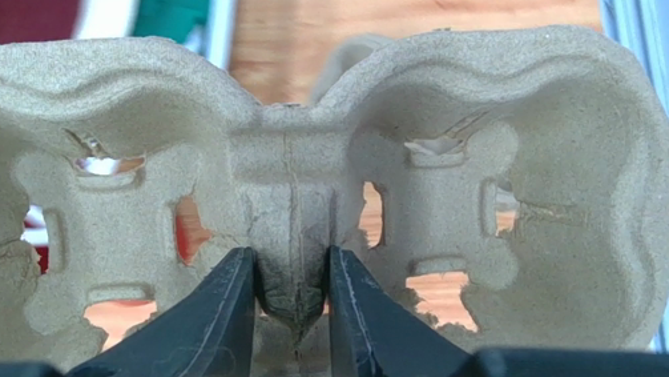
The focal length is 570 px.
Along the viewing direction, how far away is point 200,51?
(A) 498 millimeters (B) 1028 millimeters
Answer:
A
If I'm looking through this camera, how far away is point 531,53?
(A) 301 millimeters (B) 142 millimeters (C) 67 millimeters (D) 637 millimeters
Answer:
B
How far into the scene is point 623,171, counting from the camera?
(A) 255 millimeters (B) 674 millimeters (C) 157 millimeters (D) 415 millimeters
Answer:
C
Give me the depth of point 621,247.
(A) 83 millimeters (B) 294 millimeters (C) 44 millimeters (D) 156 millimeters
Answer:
D
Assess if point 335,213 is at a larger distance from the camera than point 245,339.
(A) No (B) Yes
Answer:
B
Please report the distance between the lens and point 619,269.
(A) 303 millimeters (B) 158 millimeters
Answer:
B
